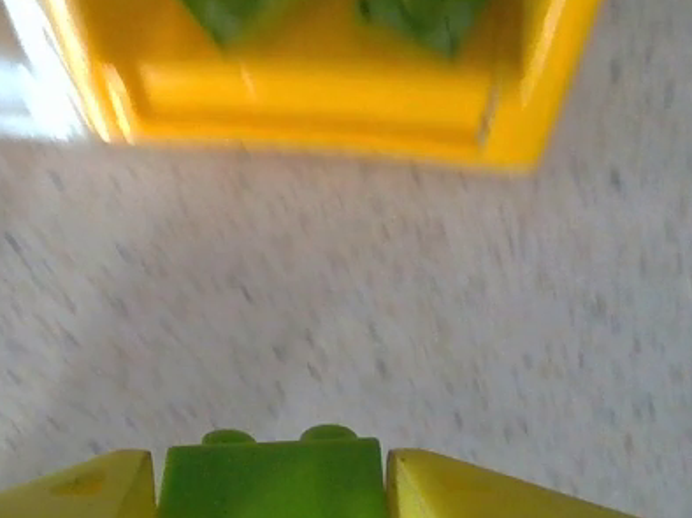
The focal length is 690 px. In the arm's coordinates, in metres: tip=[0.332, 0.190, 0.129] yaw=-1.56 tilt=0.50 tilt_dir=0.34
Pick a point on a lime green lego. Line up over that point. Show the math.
Lime green lego: pixel (266, 490)
Spot straight below the gripper: (269, 485)
Gap right in the image ≈ 0.000 m
Gap up in the image ≈ 0.000 m
Image right, in the arm's axes = (cos(yaw), sin(yaw)) = (cos(-1.56), sin(-1.56)) = (0.011, -1.000)
Image up, in the arm's axes = (-sin(yaw), cos(yaw)) = (1.000, 0.011)
Move = gap right * image right + gap up * image up = 0.000 * (0.011, -1.000) + 0.000 * (1.000, 0.011) = (0.000, 0.000) m
Target = tip + move = (0.332, 0.190) + (0.000, 0.000) = (0.332, 0.190) m
Distance to move = sqrt(0.000^2 + 0.000^2) = 0.000 m
Lined up before the move (within 0.02 m)? 0.000 < 0.02, so yes
